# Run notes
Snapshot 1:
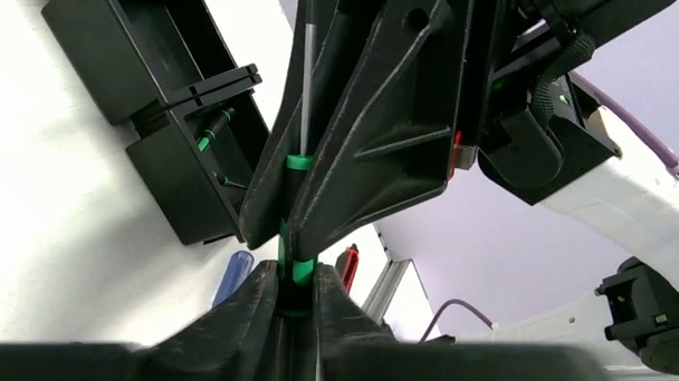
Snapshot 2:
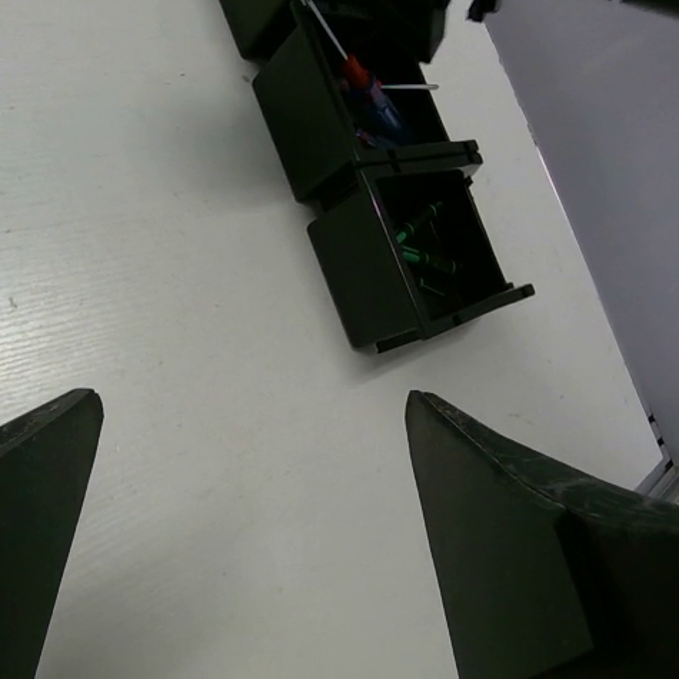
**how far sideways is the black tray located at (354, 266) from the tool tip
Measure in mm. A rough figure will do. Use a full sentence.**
For the fingers to line up with the black tray located at (354, 266), the hand should shift 62 millimeters right.

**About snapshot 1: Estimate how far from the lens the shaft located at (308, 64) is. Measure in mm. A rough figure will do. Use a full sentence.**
The shaft located at (308, 64) is at a depth of 137 millimeters.

